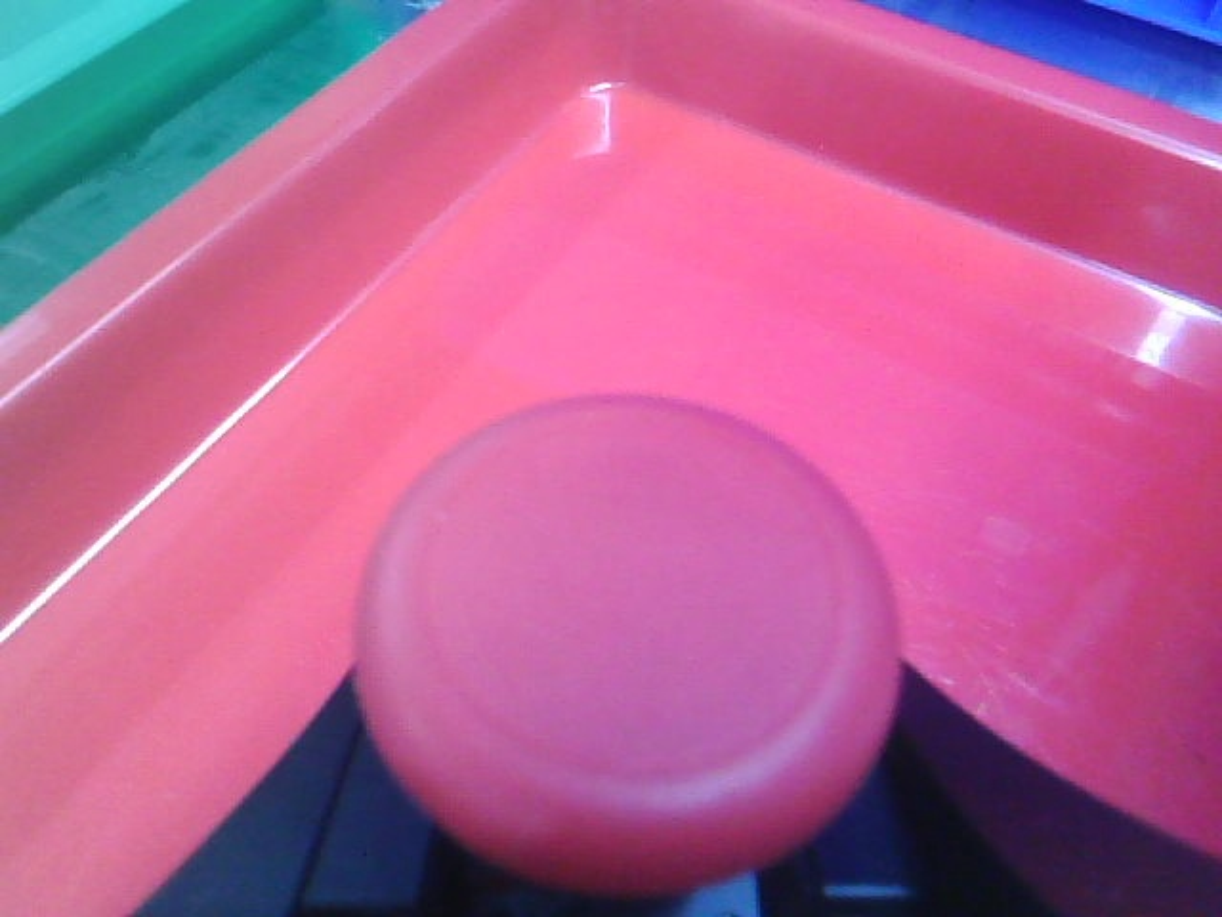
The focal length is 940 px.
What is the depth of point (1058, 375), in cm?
19.7
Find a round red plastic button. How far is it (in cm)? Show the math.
Position in the image: (627, 631)
Opposite edges: (356, 645), (898, 645)
Apparent span = 898 − 356 = 542 px
Real span ≈ 4.1 cm
Distance from the camera = focal length × real span / apparent span = 940 × 4.1 / 542 = 7.1 cm
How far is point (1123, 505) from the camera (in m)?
0.18
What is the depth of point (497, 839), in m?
0.06
